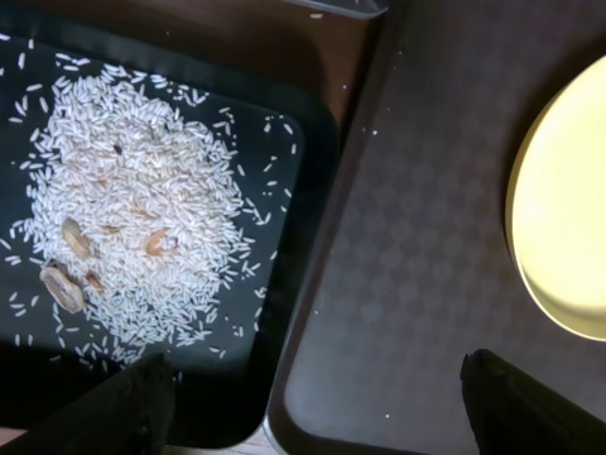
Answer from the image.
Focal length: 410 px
Tell me the distance from the camera to the surface at x=490, y=370. Report lengths in centimetres.
8.4
Who's farther from the camera here, the surface at x=496, y=382 or the surface at x=538, y=133?
surface at x=538, y=133
What's the range from the camera to the surface at x=215, y=334? Report lengths in centimetres.
24.1
I'd like to know the distance between the surface at x=490, y=370 and the surface at x=538, y=133. Report lengths in centimetres.
20.0
